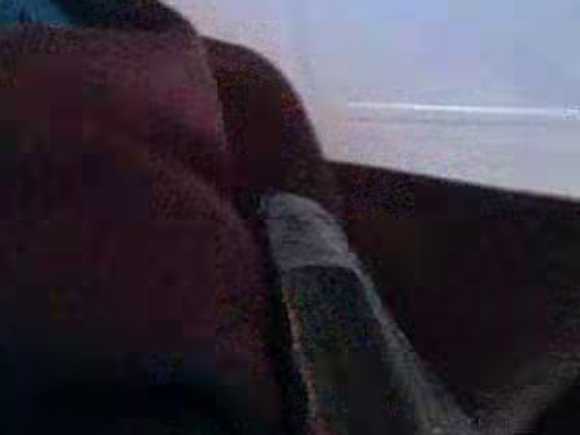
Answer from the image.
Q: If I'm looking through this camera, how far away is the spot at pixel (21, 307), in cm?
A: 6.2
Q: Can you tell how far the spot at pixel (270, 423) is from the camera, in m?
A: 0.065
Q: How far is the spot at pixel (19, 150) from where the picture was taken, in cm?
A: 6.5
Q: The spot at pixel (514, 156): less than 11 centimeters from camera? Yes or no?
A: No.
